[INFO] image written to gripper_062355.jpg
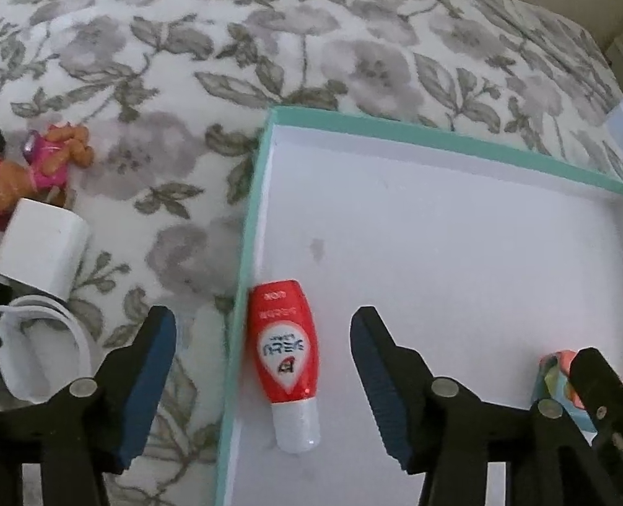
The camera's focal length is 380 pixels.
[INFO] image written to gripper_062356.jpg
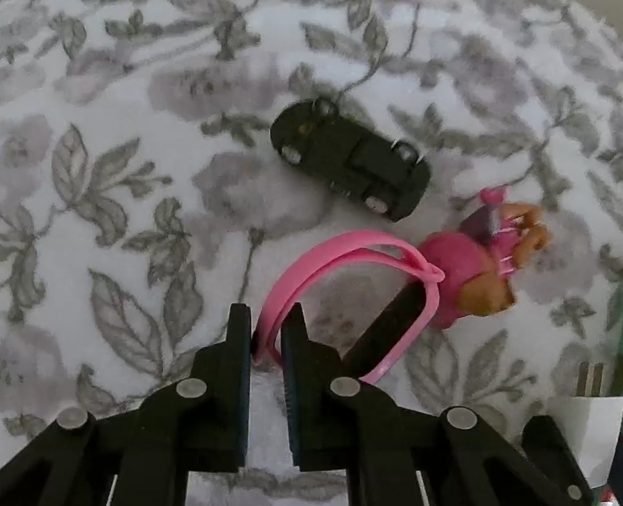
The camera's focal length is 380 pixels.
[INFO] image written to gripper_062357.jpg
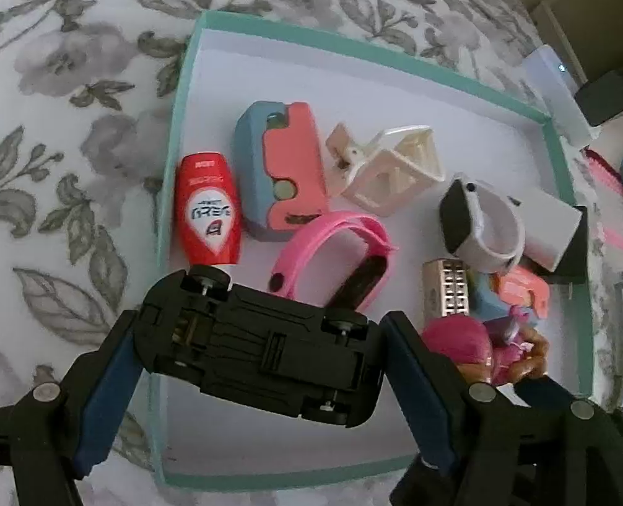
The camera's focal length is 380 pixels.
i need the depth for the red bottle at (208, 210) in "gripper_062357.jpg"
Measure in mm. 159 mm
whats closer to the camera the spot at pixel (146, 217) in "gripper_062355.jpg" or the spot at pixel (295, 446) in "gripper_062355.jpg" the spot at pixel (295, 446) in "gripper_062355.jpg"
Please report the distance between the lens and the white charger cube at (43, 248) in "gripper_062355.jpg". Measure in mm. 148 mm
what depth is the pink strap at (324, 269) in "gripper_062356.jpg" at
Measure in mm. 121 mm
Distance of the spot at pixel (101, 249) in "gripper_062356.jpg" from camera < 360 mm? yes
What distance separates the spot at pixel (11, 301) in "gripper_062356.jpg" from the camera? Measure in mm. 158 mm
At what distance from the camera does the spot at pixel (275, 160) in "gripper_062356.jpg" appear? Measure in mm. 187 mm
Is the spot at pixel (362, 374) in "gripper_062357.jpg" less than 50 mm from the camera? no
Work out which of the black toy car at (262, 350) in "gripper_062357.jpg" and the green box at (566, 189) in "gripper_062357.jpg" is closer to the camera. the black toy car
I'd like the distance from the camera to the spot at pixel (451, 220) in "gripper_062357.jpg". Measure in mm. 210 mm
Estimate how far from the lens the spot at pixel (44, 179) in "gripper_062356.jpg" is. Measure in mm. 175 mm
